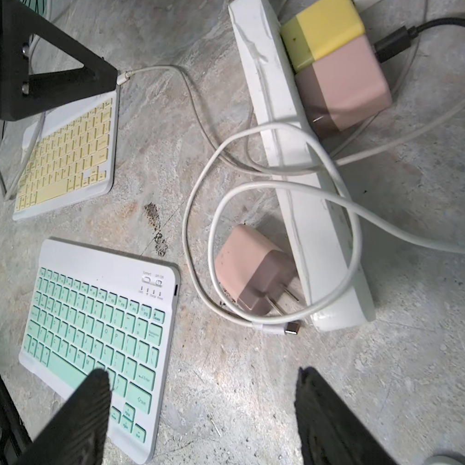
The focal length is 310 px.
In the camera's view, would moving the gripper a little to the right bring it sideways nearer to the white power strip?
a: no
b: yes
b: yes
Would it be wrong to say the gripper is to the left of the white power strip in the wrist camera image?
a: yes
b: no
b: no
